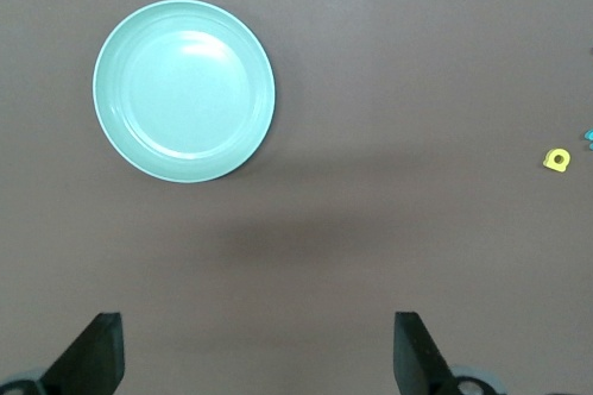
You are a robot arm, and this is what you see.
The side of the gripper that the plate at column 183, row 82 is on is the left.
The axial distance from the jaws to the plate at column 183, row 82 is 0.361 meters.
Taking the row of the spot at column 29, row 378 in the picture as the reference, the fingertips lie above it.
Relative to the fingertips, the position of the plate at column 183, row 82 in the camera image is higher.
